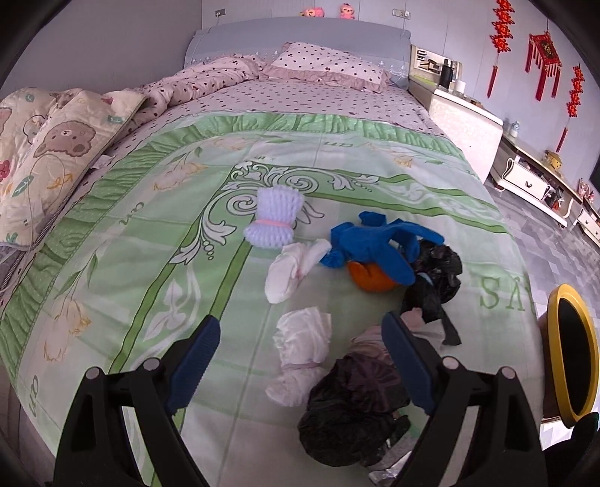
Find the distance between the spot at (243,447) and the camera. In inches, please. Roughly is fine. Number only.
5
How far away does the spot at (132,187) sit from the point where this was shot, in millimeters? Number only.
370
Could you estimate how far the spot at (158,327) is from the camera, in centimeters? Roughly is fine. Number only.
20
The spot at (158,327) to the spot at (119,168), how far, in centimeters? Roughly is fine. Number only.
48
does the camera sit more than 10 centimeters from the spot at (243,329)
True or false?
True.
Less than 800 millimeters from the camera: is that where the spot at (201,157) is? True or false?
True.
